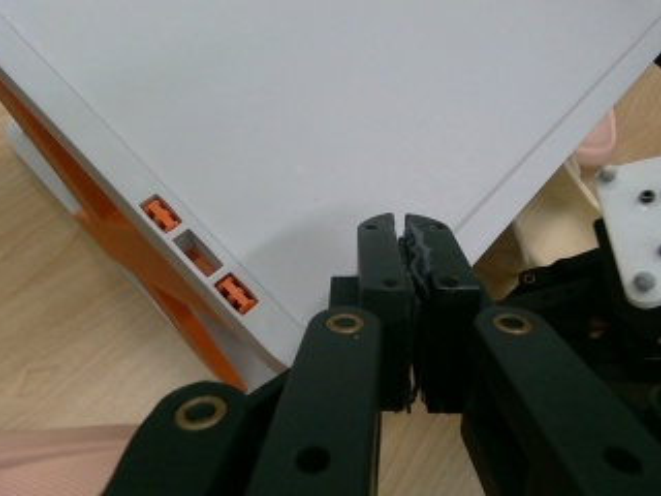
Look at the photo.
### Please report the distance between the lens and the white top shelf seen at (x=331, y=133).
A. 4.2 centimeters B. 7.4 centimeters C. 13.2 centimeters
C. 13.2 centimeters

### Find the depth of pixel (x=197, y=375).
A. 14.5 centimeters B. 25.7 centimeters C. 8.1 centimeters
B. 25.7 centimeters

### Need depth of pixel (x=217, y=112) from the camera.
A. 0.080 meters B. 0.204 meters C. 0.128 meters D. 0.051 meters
C. 0.128 meters

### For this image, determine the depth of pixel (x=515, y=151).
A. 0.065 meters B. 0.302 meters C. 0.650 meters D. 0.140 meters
D. 0.140 meters

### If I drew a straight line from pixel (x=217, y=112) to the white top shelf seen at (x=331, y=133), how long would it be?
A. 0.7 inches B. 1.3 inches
B. 1.3 inches

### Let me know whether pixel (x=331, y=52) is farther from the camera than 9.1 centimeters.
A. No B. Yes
B. Yes

